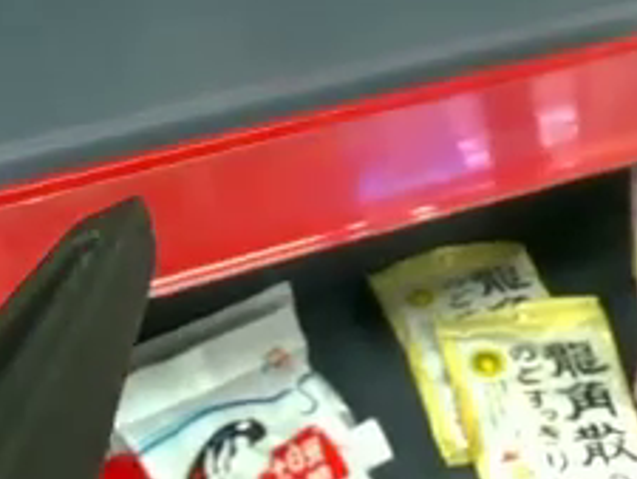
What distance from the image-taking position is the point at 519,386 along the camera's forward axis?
0.650 m

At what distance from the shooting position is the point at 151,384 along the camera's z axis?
64.4cm

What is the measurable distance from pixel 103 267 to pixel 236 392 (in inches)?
21.17

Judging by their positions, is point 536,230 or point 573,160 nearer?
point 573,160

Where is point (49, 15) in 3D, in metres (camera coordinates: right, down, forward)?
(-0.087, -0.073, 0.323)

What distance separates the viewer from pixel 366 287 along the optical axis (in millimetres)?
752

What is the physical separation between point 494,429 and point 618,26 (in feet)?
1.294

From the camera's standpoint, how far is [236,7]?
1.025 feet

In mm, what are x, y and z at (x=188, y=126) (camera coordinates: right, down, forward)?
(-35, -31, 267)

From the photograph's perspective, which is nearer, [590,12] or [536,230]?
[590,12]

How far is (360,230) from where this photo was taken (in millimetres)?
283

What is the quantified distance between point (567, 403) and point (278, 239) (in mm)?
424

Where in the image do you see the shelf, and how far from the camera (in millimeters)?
(394, 123), 276 millimeters

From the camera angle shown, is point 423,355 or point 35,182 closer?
point 35,182

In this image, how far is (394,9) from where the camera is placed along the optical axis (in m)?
0.301

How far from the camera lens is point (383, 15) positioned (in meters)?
0.300

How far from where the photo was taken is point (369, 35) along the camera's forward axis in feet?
0.953

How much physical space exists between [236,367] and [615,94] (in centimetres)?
41.9
